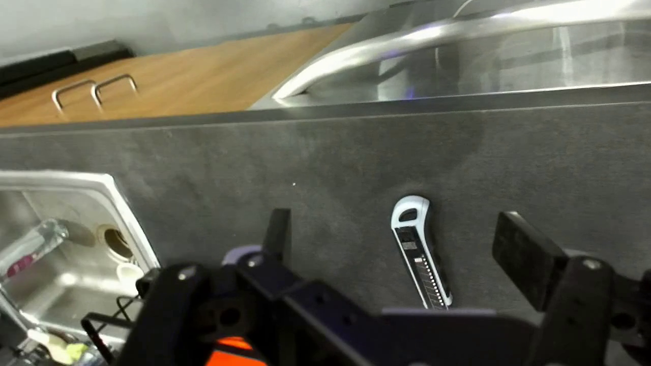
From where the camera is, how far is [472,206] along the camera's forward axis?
34.6 centimetres

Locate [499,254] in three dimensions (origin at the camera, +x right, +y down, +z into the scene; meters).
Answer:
(0.073, 0.030, 0.157)

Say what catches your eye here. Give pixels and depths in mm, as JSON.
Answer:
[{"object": "countertop", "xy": [330, 168], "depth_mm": 371}, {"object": "sink", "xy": [123, 215], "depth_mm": 522}, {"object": "snap-off utility knife", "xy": [418, 253], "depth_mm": 368}]

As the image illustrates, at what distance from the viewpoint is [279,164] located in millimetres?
389

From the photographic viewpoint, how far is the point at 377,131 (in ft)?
1.10

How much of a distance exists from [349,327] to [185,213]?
17.51 inches

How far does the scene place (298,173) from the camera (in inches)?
15.24

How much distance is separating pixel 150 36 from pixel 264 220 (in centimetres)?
122.2

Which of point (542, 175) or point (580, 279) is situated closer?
point (580, 279)

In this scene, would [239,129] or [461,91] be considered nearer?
[461,91]

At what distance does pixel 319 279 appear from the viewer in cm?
46.6

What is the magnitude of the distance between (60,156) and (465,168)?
0.52 meters

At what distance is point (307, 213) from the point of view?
0.41m

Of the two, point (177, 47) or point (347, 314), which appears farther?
point (177, 47)

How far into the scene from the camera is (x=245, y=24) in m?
1.21

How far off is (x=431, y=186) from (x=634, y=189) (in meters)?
0.15

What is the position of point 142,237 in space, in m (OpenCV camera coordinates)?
(-0.267, 0.078, 0.543)

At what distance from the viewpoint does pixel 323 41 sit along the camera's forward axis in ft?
2.80
